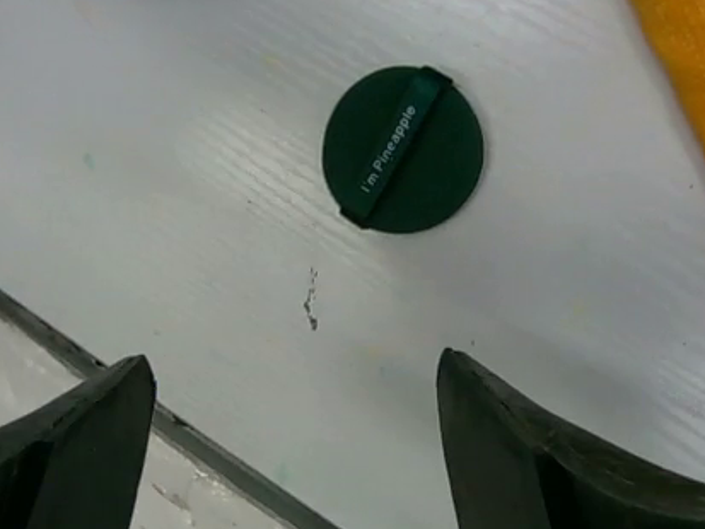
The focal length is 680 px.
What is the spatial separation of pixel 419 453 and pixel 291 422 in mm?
50

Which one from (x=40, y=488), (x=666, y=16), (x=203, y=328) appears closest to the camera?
(x=40, y=488)

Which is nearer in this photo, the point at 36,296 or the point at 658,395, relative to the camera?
the point at 658,395

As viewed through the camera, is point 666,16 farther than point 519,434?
Yes

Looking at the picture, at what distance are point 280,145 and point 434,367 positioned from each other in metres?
0.093

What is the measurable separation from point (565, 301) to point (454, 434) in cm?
9.7

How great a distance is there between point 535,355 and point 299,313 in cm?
8.3

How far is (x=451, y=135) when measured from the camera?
212 millimetres

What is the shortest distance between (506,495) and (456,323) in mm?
132

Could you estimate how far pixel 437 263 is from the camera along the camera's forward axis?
0.225 meters

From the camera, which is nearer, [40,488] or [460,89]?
[40,488]

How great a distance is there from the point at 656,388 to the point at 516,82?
0.104 meters

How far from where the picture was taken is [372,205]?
0.722 feet

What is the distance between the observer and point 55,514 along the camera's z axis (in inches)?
3.62

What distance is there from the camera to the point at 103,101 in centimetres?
25.0

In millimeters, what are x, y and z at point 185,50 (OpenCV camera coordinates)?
(-59, -75, 236)

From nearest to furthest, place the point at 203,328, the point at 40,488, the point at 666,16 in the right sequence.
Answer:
the point at 40,488 < the point at 666,16 < the point at 203,328

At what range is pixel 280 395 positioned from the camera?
0.254 metres

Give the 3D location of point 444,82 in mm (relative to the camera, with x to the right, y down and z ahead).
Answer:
(28, -55, 209)

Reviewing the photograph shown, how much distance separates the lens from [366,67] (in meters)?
0.219

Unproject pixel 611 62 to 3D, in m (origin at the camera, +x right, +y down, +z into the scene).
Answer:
(0.074, -0.058, 0.198)

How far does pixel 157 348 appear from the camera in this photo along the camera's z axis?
0.874 feet

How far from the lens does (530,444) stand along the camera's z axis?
0.092 m
